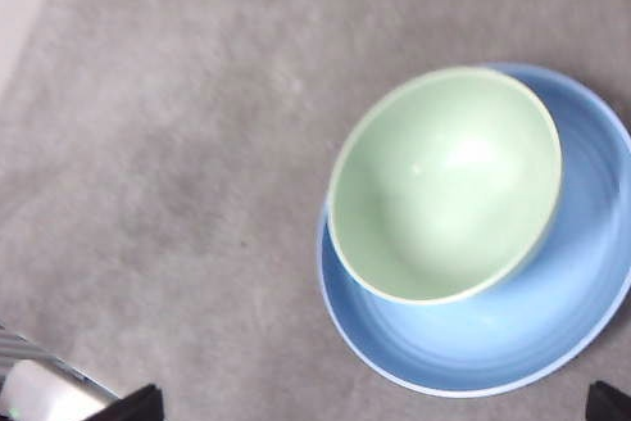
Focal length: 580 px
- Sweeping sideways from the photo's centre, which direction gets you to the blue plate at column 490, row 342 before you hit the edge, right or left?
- right
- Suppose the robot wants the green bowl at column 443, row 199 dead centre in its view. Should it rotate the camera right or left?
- right
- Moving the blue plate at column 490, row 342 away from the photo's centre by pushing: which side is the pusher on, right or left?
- left
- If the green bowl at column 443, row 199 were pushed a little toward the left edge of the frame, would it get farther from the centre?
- no
